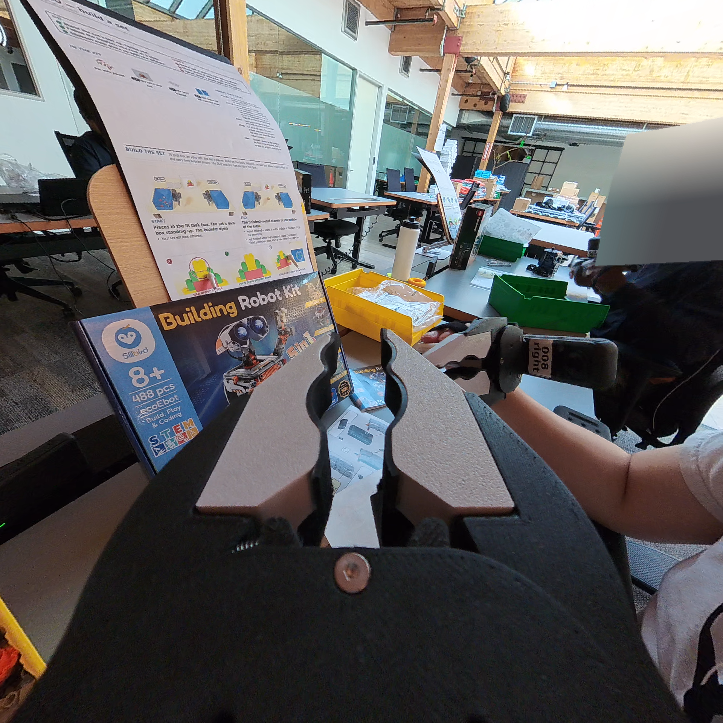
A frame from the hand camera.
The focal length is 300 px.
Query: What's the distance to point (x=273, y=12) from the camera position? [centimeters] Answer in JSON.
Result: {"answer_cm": 376.3}
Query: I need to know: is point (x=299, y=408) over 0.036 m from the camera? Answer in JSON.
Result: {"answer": true}
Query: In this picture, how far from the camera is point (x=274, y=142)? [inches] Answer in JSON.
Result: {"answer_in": 20.5}
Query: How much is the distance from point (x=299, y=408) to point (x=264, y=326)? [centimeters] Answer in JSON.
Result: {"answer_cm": 36.3}
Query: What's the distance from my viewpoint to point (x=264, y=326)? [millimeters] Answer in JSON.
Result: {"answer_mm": 427}
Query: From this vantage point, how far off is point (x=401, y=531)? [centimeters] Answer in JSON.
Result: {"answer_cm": 35.0}
